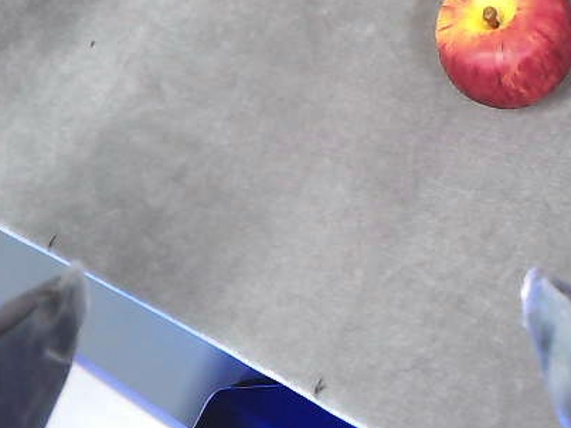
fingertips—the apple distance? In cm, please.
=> The gap is 22.1 centimeters.
